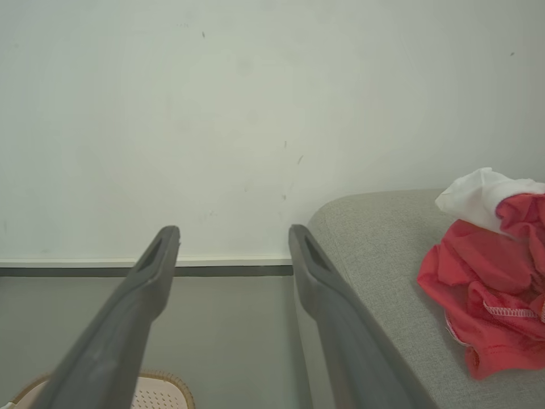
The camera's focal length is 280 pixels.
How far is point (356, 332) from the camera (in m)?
0.07
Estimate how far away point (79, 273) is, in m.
0.85
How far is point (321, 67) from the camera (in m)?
0.50
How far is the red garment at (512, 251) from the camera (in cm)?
22.2
